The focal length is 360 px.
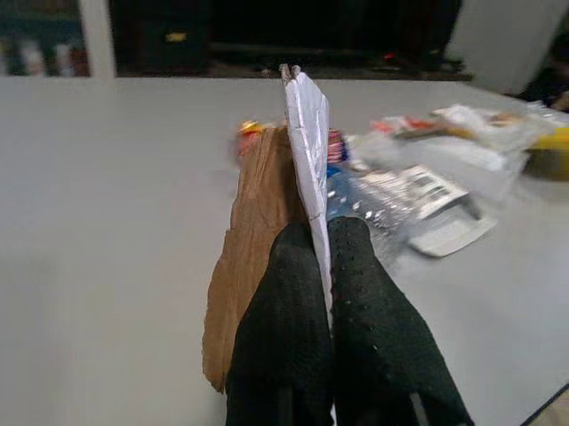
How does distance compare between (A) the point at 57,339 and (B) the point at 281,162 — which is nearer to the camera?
(B) the point at 281,162

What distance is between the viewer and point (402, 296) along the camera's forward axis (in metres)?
0.066

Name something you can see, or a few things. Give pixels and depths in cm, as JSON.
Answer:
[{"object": "cardboard scrap", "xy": [257, 231], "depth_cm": 11.2}]

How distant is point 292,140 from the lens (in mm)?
94

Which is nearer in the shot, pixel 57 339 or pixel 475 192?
pixel 57 339

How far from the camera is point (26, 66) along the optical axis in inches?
37.76

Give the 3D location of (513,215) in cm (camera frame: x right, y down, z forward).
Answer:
(23.6, 0.1, 37.5)

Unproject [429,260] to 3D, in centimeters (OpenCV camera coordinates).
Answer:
(11.4, 3.7, 28.9)

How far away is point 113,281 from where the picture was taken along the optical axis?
0.750 ft

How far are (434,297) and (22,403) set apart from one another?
240mm

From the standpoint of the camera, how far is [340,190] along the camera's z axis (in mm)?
319

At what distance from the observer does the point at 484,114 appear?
1.688ft

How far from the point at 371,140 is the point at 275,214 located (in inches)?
13.20

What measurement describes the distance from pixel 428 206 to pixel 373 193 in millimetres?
56

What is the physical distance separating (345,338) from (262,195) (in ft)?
0.217

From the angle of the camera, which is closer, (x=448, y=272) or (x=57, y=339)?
(x=57, y=339)

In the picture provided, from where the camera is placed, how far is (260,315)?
0.205 feet

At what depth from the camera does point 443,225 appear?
0.324m
